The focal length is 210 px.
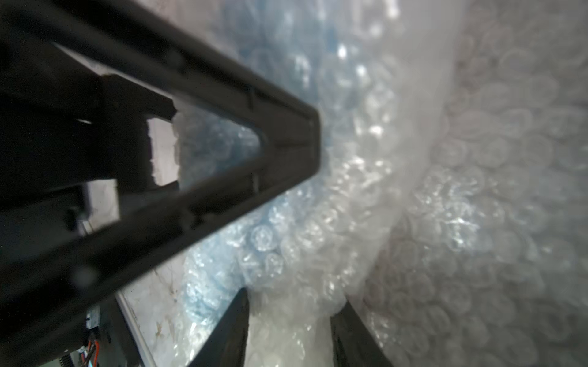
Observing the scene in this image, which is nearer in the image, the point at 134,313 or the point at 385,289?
the point at 385,289

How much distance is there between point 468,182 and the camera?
0.244ft

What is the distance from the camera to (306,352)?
9.7 cm

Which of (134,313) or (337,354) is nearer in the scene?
(337,354)

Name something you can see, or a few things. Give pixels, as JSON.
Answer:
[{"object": "blue vase", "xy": [286, 63]}, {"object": "bubble wrap", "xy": [366, 191]}]

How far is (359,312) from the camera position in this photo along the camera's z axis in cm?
9.1

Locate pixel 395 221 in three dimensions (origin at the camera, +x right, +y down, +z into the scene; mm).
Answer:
(44, 15, 86)

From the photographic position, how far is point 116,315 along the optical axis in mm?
208

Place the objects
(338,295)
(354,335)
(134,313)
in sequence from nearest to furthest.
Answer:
1. (354,335)
2. (338,295)
3. (134,313)

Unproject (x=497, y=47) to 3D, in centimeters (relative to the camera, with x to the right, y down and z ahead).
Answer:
(7.3, -4.5, 7.3)

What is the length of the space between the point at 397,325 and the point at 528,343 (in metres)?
0.037

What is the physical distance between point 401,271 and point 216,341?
0.237 ft

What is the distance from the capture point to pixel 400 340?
0.082 metres

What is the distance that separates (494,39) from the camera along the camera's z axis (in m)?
0.073

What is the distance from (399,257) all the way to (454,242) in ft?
0.064

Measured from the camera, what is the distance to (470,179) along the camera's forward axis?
74 mm

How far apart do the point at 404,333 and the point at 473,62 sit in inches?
3.93

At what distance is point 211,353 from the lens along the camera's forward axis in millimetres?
61
